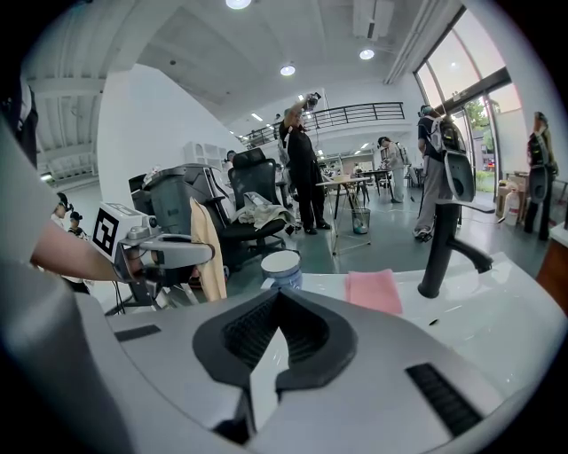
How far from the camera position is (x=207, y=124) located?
2509 mm

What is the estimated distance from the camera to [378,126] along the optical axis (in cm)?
386.6

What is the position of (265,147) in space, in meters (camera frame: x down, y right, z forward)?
(-3.361, -0.768, 5.433)

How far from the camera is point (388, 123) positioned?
366.7cm

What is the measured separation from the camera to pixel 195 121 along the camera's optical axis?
2.19 metres

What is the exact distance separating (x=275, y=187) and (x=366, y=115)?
230.07 inches

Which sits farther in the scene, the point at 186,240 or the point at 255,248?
the point at 255,248

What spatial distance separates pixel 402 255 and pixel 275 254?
1.26 metres

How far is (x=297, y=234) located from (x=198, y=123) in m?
3.19

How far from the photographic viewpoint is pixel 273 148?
539.1 cm

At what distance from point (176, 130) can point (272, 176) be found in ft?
7.70

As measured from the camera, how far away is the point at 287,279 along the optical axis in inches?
8.98

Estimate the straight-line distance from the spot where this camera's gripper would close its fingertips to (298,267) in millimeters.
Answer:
141

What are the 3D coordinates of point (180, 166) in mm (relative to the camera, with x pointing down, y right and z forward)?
(-462, -824, 875)

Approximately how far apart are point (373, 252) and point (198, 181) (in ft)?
5.45

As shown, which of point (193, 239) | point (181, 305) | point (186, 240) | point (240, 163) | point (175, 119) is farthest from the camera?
point (175, 119)

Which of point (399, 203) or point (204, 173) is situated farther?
point (399, 203)

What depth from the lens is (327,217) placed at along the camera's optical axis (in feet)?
7.39

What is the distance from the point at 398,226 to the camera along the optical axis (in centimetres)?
140.4

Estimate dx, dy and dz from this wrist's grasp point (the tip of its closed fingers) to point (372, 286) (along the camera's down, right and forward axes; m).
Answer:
(0.074, 0.186, 0.119)

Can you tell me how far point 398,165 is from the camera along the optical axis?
209.9 cm

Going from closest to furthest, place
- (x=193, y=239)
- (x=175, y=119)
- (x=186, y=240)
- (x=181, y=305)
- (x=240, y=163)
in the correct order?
(x=193, y=239), (x=186, y=240), (x=181, y=305), (x=240, y=163), (x=175, y=119)

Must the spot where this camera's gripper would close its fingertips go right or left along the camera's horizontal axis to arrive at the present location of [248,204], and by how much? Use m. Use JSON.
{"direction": "left", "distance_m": 0.344}

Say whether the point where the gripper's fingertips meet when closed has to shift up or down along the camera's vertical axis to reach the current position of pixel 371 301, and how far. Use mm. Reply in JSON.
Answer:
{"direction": "down", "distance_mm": 89}

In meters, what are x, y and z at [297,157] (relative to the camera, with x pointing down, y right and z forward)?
(-0.759, 0.166, 1.438)

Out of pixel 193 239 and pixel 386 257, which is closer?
pixel 193 239

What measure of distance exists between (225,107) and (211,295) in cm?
764.6
